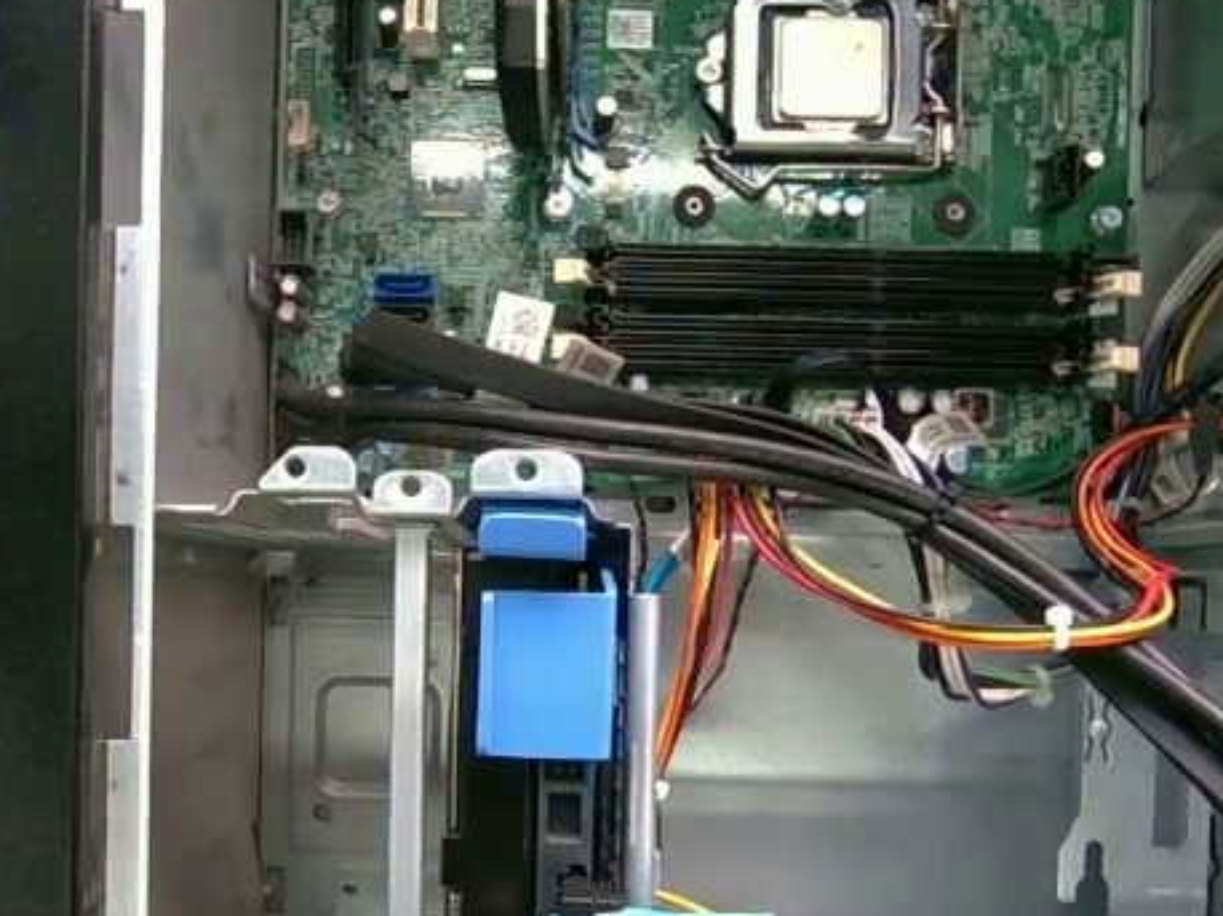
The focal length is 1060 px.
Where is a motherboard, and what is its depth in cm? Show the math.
Pixel: (805, 188)
Edges: (279, 228), (1128, 228)
Size in the image = 1128 - 279 = 849 px
Real size ≈ 24.3 cm
Distance from the camera = focal length * real size / size in the image = 1060 * 24.3 / 849 = 30.3 cm
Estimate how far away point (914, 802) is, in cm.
32.1
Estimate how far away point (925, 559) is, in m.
0.254
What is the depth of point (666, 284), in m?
0.297
